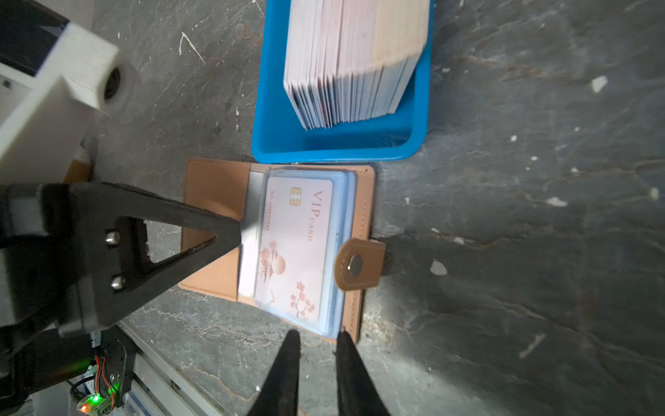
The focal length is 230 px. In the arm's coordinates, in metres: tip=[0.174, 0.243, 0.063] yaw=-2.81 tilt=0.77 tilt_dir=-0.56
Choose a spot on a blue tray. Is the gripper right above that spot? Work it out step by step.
Blue tray: pixel (338, 155)
Where the gripper would land: (368, 307)
Offset right in the picture ≈ 0.001 m
Offset up in the picture ≈ 0.076 m
Picture right, in the arm's axes = (cos(yaw), sin(yaw)) = (cos(-2.81), sin(-2.81)) = (-0.946, -0.326)
Picture up, in the arm's axes = (-sin(yaw), cos(yaw)) = (0.326, -0.946)
Move = offset right · picture right + offset up · picture up = 0.001 · (-0.946, -0.326) + 0.076 · (0.326, -0.946) = (0.024, -0.072) m
Target = tip + move = (0.174, 0.243) + (0.024, -0.072) = (0.198, 0.171) m
Distance to move = √(0.024² + (-0.072)²) = 0.076 m
Lined up (within 0.02 m)? 0.076 ≥ 0.02, so no
